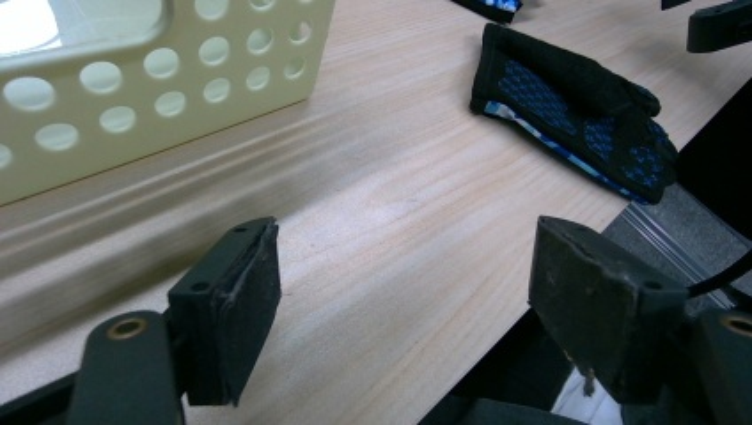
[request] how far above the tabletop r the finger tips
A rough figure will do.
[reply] 1 inch
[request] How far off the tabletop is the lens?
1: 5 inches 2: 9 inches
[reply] 1
